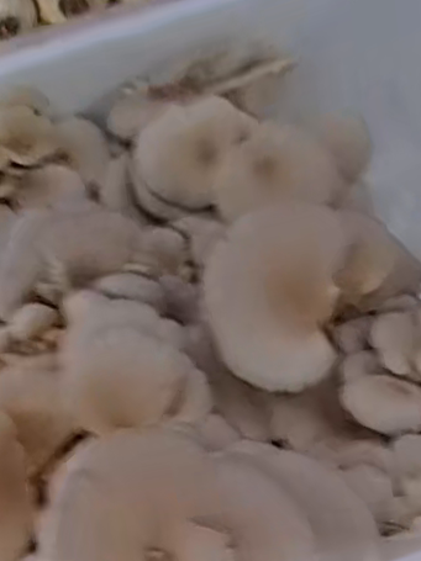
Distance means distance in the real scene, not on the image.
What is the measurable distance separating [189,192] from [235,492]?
21.8cm

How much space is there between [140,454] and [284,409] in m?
0.114

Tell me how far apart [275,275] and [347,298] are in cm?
4.5

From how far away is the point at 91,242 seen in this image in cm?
42.0

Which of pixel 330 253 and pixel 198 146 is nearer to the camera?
pixel 330 253

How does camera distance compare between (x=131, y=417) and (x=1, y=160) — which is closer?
(x=131, y=417)

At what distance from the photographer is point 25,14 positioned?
148.8 cm

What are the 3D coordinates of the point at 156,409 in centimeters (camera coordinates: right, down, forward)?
(-2.7, 6.4, 38.9)

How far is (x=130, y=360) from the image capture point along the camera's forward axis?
0.382 metres

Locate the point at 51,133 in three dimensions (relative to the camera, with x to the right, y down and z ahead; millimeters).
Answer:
(-106, -97, 539)

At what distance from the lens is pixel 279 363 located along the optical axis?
402mm

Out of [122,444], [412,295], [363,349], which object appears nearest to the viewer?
[122,444]

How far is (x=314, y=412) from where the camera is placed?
413mm

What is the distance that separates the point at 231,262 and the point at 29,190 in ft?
0.486

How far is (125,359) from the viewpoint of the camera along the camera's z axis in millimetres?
381

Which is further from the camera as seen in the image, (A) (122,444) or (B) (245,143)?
(B) (245,143)

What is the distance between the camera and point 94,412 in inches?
14.94

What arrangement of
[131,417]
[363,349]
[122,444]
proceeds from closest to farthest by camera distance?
[122,444], [131,417], [363,349]

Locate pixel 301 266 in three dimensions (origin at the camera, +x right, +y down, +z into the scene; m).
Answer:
(0.049, -0.007, 0.439)

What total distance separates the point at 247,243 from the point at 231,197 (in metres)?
0.057

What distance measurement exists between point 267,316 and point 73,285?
10.2 cm

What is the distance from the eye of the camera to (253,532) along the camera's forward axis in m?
0.327

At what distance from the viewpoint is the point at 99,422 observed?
0.381m
